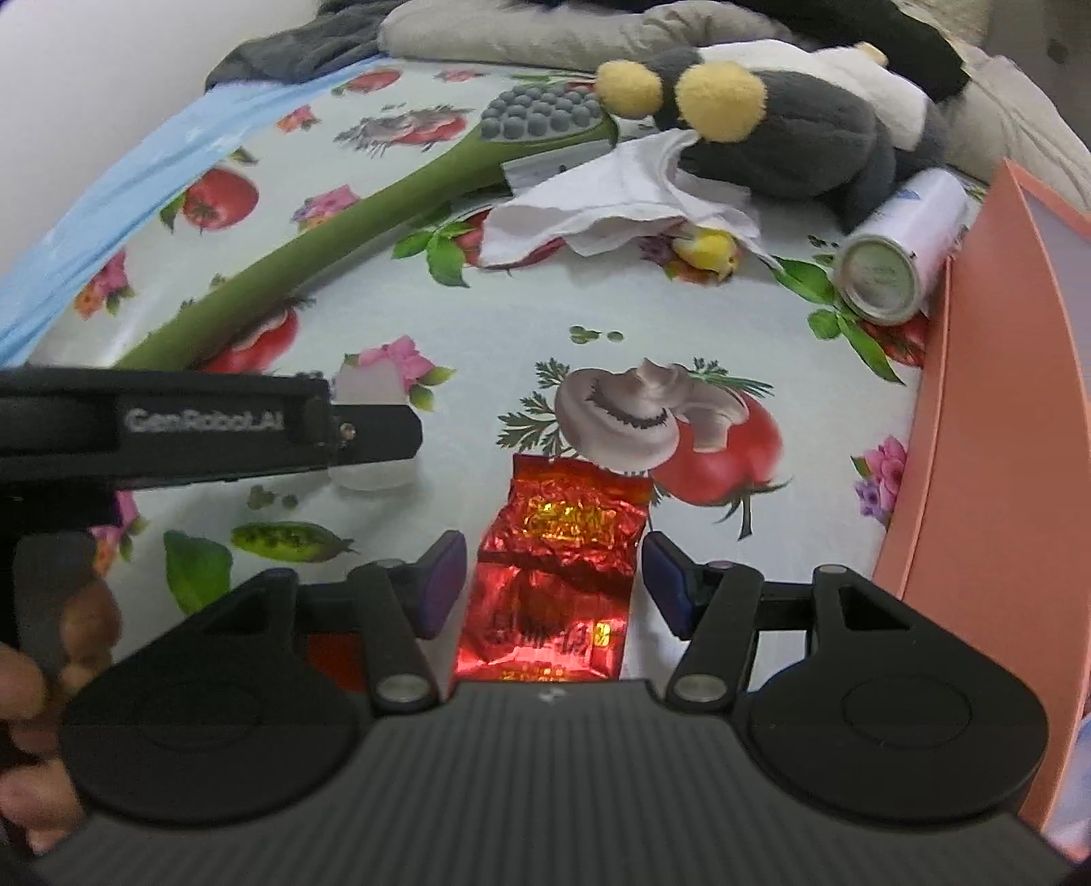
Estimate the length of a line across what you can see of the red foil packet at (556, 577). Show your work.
Physical size ≈ 4.5 cm
Edge pixels: (477, 563), (630, 591)
Size in pixels = √((630 − 477)² + (591 − 563)²) = 156 px
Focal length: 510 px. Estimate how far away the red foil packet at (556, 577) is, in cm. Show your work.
Depth = focal length × physical size ÷ size in pixels = 510 × 4.5 ÷ 156 = 14.7 cm
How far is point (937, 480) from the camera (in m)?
0.155
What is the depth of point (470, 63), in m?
0.485
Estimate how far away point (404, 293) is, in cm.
26.6
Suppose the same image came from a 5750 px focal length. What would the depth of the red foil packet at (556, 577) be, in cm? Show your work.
Depth = focal length × physical size ÷ size in pixels = 5750 × 4.5 ÷ 156 = 165.9 cm
